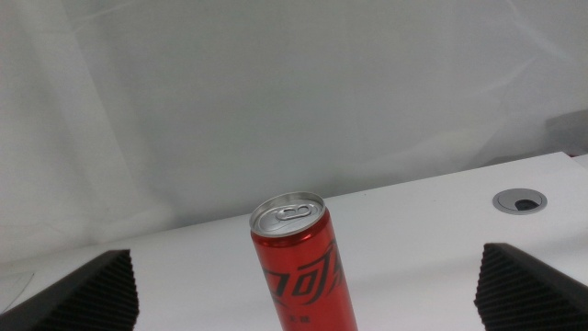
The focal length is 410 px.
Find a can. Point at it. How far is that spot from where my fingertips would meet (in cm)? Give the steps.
Where the fingertips would meet: pixel (314, 280), depth ≈ 11.9 cm
Can: pixel (292, 233), depth ≈ 25.6 cm
Forward = object depth - fingertip depth = 25.6 - 11.9 = 13.7 cm
Right of the fingertips ≈ -0.5 cm
Down from the fingertips ≈ 0.9 cm
Distance = √(forward² + right² + down²) = √(13.7² + (-0.5)² + 0.9²) = 13.7 cm
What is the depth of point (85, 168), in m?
0.60
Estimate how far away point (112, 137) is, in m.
0.58
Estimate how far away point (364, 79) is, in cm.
56.1
